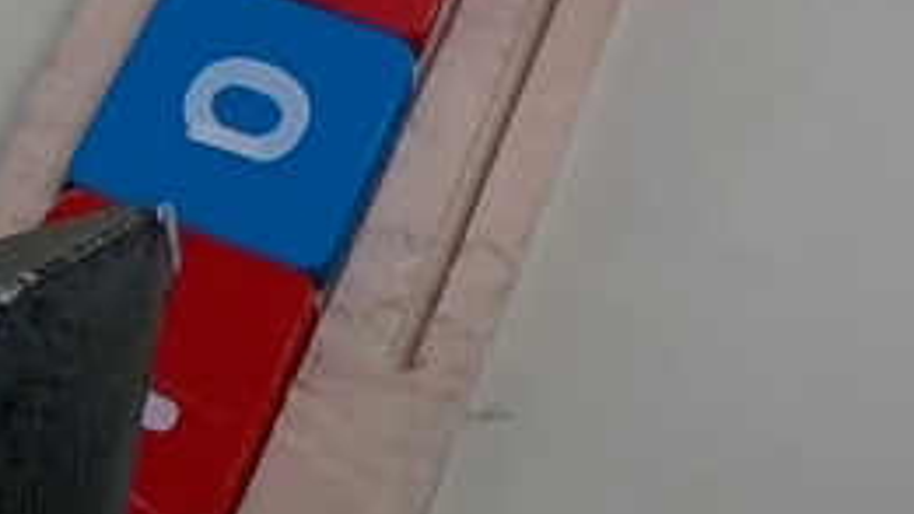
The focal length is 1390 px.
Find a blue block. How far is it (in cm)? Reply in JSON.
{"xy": [253, 113], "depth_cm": 15.7}
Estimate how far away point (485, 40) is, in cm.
16.8
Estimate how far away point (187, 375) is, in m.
0.145
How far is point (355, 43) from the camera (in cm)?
16.1
